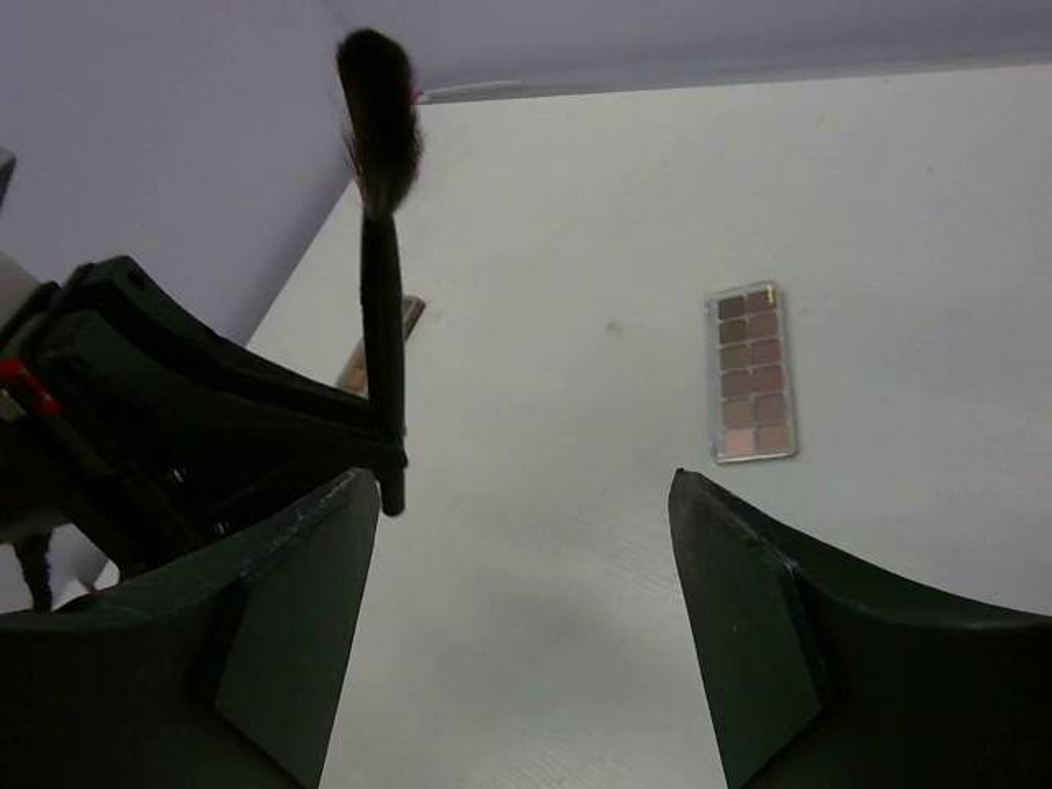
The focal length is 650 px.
Turning the picture 90 degrees clockwise into portrait, which half would hold the brown-gold palette seen at 750,385, the bottom or top? Return JSON. -> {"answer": "bottom"}
If an ultrasonic sensor beside the lens pinged both, which echo would return last: the brush seen at 373,66 or the brown-gold palette seen at 750,385? Return JSON. -> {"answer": "the brown-gold palette"}
Suppose the brush seen at 373,66 stays put and the brown-gold palette seen at 750,385 gets nudged away from it. Seen from the camera, does the brown-gold palette seen at 750,385 slide left or right? Return JSON. -> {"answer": "right"}
If a loop walks image rows from top to bottom, which of the brown-gold palette seen at 750,385 or the brush seen at 373,66 does it hit first? Return JSON. -> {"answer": "the brush"}
